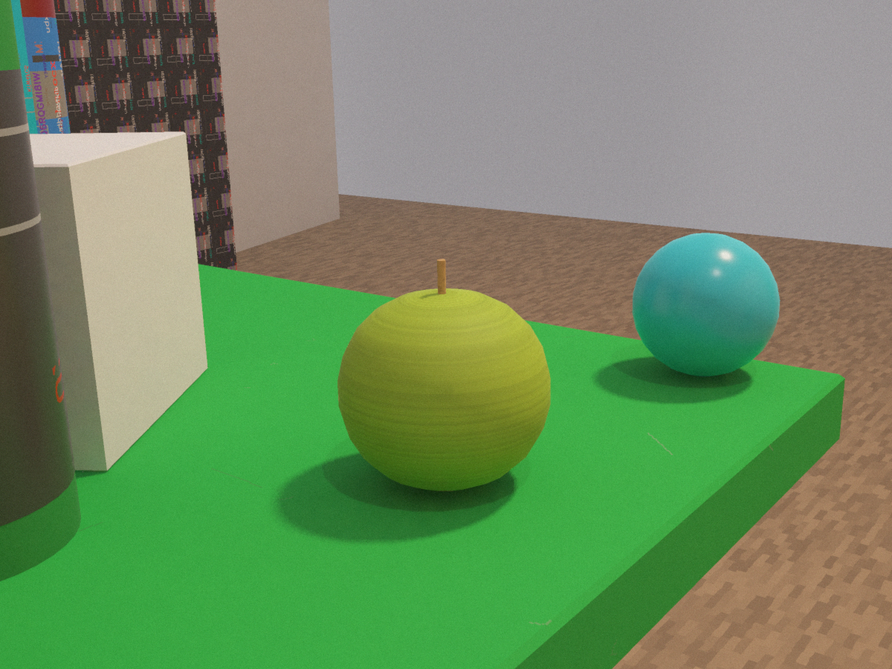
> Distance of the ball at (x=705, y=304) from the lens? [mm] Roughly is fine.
From the viewpoint of this photo, the ball at (x=705, y=304) is 376 millimeters away.
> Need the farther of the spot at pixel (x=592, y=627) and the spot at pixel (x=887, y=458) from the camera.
Between the spot at pixel (x=592, y=627) and the spot at pixel (x=887, y=458), the more distant from the lens is the spot at pixel (x=887, y=458).
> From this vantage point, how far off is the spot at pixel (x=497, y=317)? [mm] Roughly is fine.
The depth of the spot at pixel (x=497, y=317) is 293 millimeters.
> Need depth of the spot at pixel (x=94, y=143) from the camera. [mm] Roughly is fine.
The picture puts the spot at pixel (x=94, y=143) at a depth of 361 millimeters.
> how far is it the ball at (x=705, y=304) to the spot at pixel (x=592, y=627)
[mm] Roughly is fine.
The Euclidean distance from the ball at (x=705, y=304) to the spot at pixel (x=592, y=627) measures 160 millimeters.
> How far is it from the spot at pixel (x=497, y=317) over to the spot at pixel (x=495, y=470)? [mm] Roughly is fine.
Measured point to point, the spot at pixel (x=497, y=317) and the spot at pixel (x=495, y=470) are 44 millimeters apart.
